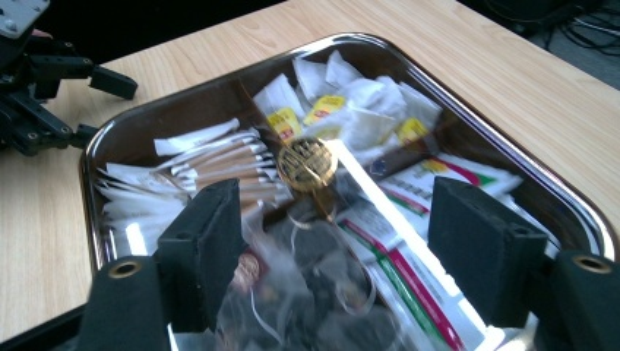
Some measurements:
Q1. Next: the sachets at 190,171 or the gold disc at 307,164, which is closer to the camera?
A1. The gold disc

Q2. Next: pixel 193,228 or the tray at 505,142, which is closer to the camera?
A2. Pixel 193,228

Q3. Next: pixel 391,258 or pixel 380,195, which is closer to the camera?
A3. Pixel 391,258

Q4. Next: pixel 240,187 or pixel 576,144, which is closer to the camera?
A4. Pixel 240,187

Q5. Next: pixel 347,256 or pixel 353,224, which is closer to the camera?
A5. Pixel 347,256

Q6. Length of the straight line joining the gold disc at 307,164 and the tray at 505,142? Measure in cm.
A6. About 13.1 centimeters

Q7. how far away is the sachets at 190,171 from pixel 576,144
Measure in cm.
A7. About 32.3 centimeters

